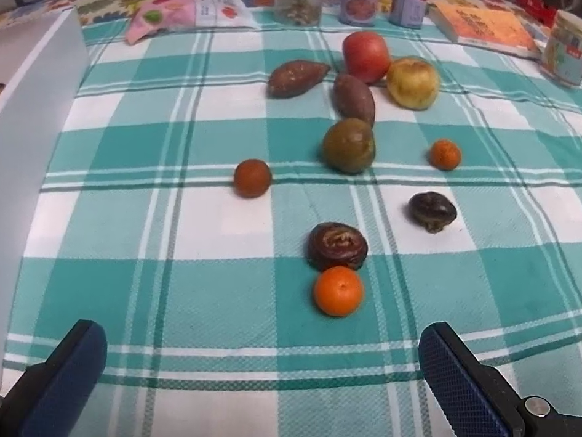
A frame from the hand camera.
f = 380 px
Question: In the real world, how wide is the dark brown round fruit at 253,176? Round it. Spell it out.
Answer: Three centimetres

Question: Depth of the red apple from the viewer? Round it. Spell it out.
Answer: Forty-one centimetres

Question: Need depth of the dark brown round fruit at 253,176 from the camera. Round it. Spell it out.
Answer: Thirty-one centimetres

